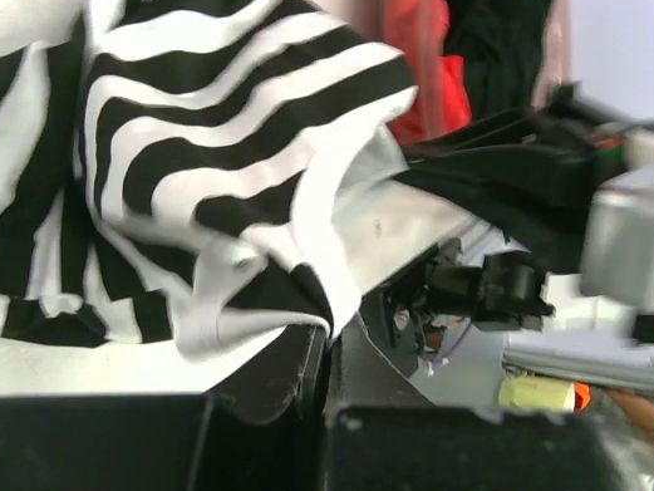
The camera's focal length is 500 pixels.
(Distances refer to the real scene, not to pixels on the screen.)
[INFO] pixel <574, 366>–pixel <89, 319> distance: 0.789 m
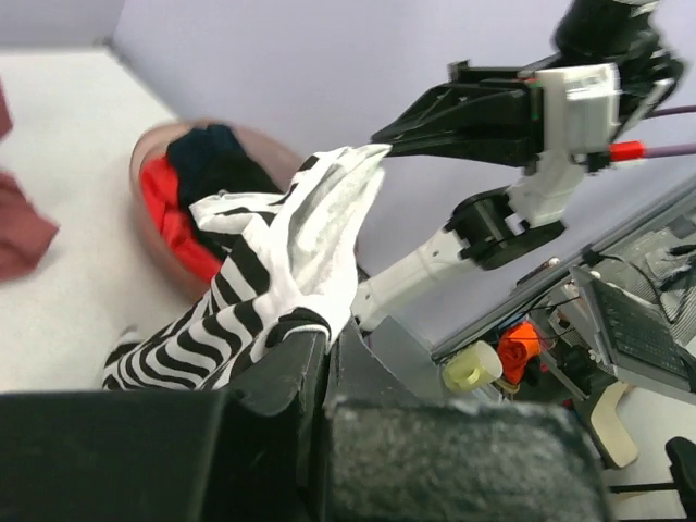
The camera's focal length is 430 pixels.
[INFO] pixel <616, 475>–pixel <362, 232> distance: 2.339 m
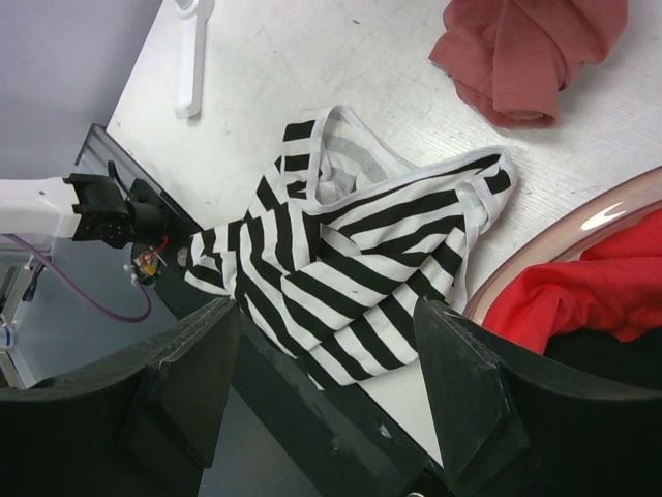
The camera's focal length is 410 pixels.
[INFO] pixel <109, 373>–pixel <374, 229> distance: 0.365 m
